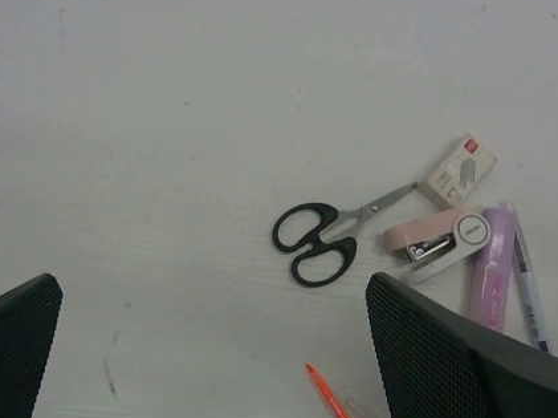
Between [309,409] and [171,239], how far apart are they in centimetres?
14.8

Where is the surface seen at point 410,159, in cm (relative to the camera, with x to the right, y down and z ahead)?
(9.7, -3.6, 39.7)

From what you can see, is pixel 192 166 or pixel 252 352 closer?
pixel 252 352

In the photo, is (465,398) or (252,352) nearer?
(465,398)

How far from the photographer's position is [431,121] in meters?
0.408

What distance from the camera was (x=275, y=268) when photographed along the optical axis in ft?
1.191

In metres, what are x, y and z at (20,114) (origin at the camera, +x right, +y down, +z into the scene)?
(-0.190, -0.069, 0.367)

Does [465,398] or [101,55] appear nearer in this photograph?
[465,398]

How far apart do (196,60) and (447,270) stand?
242 mm

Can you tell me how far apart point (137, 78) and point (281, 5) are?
0.424 feet

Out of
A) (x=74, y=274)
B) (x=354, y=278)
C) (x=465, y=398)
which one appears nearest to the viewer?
(x=465, y=398)

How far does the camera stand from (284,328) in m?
0.354

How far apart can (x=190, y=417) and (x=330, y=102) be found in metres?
0.248

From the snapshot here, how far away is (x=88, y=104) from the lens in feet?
1.231

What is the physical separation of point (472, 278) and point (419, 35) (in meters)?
0.195

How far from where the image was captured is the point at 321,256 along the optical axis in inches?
14.52

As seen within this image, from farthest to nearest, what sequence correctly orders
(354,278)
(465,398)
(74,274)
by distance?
(354,278), (74,274), (465,398)

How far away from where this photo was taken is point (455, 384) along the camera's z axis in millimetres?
98

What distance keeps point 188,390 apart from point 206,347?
31 mm

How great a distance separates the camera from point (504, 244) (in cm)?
37.1

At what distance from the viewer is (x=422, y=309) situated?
0.116 metres

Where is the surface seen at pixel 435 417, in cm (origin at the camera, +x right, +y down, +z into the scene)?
(3.1, 4.2, 10.5)

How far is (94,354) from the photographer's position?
0.332m
